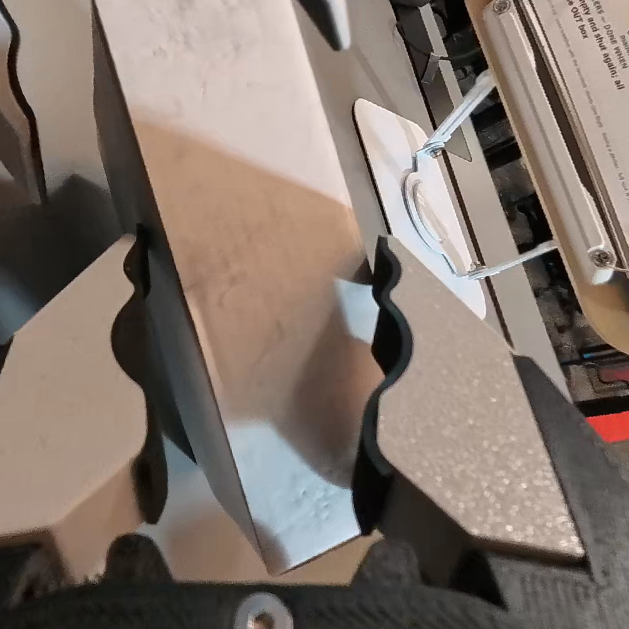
(1) For my depth test, please say which of point (364,16) and point (1,224) is the farther object.
a) point (364,16)
b) point (1,224)
Solution: a) point (364,16)
(2) How far from the camera would you say point (280,64) is?
a) 0.203 meters
b) 0.052 meters
c) 0.129 meters
d) 0.081 meters
Solution: c) 0.129 meters
(3) Who's closer to the camera, point (412,500) or point (423,250)?
a) point (423,250)
b) point (412,500)
Solution: b) point (412,500)
